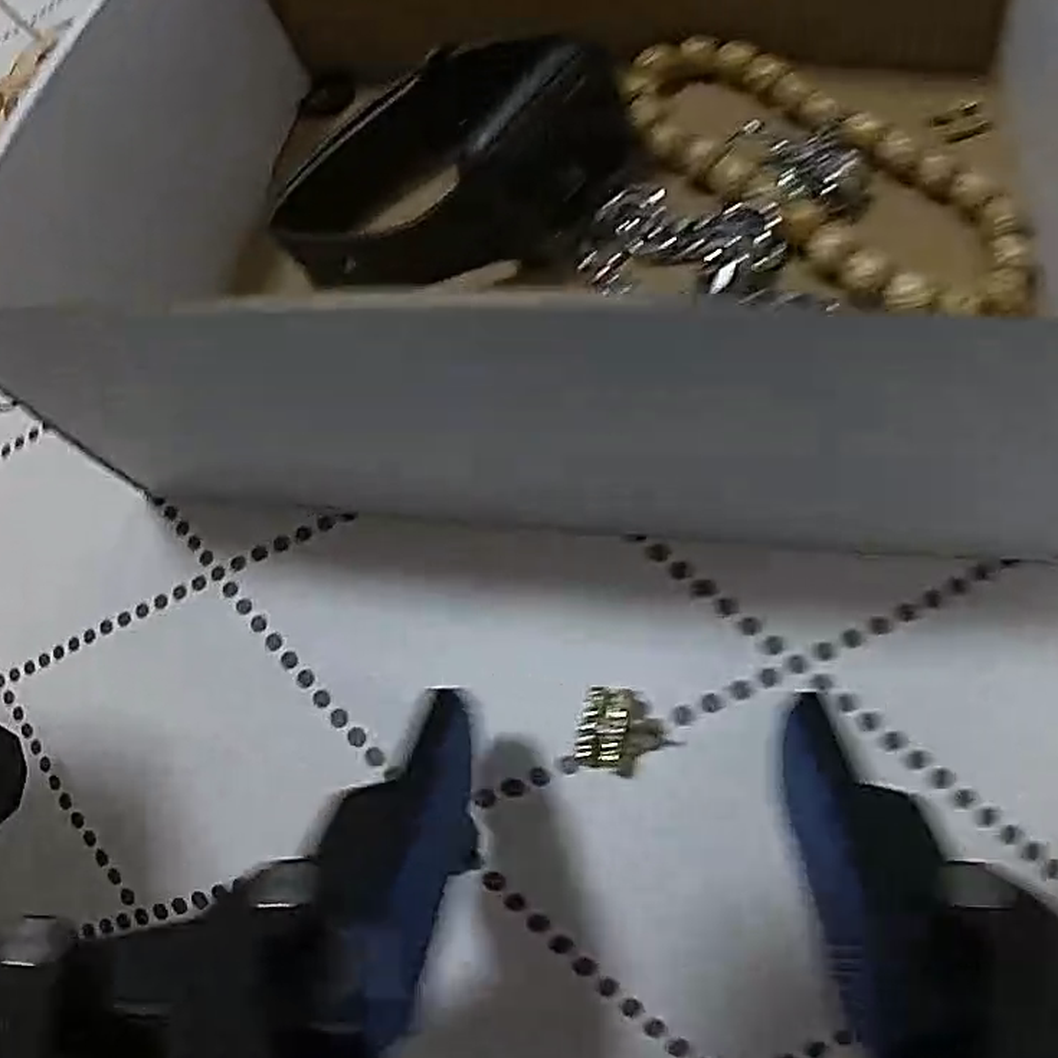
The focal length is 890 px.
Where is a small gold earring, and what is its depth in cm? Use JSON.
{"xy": [616, 733], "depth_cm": 13.5}
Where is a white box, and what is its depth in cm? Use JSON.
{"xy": [605, 416], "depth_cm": 10.8}
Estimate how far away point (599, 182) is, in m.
0.165
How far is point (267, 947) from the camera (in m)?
0.070
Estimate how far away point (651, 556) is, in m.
0.147
